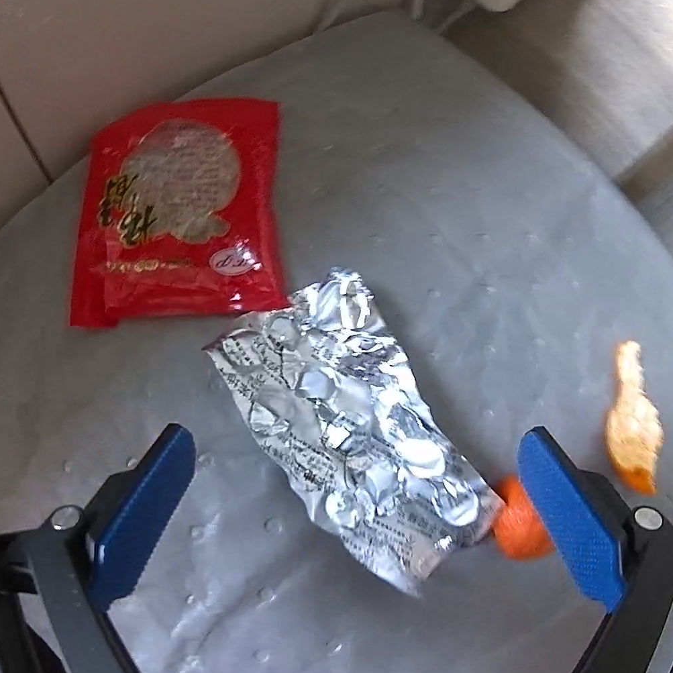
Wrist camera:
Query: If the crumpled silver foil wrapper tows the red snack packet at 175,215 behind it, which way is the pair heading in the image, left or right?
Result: Right
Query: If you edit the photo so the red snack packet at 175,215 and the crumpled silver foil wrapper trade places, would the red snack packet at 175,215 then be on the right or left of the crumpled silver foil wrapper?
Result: Right
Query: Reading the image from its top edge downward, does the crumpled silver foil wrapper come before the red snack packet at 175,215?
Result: No
